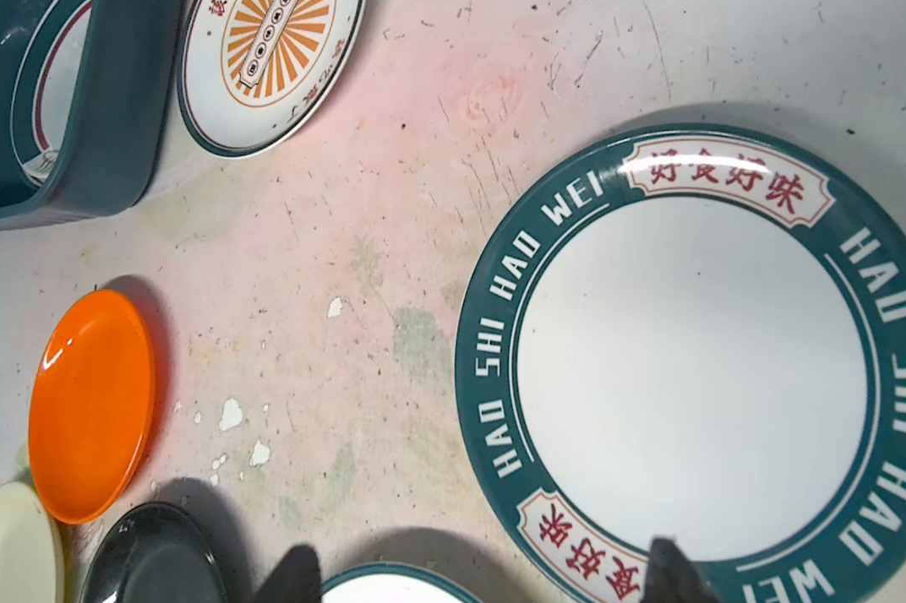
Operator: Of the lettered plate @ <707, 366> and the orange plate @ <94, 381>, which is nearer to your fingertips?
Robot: lettered plate
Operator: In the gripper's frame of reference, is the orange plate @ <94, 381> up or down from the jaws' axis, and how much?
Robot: down by 7.5 inches
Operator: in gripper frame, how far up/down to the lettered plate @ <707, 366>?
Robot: down by 2.2 inches
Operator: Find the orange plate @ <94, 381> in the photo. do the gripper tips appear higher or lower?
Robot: lower
